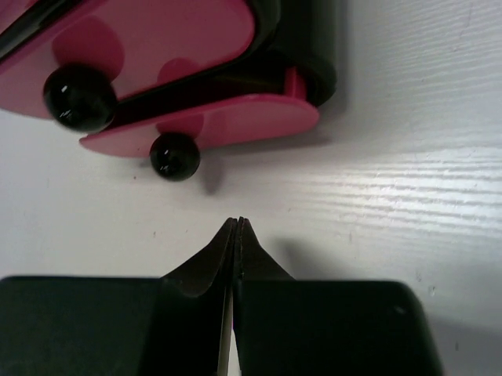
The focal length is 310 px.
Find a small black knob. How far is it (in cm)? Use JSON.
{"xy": [79, 94], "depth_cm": 13.2}
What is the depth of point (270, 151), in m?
0.192
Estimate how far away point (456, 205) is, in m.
0.132
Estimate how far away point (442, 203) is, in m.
0.135
